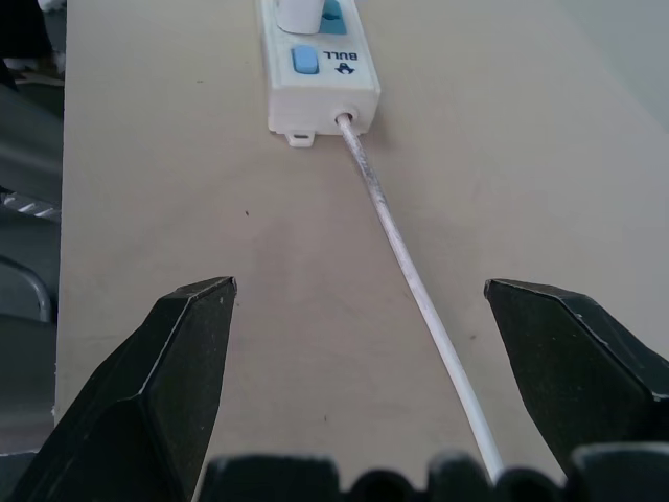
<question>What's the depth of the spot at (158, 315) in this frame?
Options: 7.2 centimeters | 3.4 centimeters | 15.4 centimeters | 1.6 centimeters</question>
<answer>7.2 centimeters</answer>
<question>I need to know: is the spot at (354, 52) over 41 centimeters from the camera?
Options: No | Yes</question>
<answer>No</answer>
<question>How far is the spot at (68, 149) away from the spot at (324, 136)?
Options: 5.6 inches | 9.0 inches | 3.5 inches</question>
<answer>5.6 inches</answer>
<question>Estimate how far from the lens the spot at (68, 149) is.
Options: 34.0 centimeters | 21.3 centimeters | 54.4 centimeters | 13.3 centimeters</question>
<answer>21.3 centimeters</answer>
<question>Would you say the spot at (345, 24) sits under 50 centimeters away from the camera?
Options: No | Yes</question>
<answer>Yes</answer>
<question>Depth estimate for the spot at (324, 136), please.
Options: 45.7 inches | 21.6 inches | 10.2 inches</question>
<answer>10.2 inches</answer>
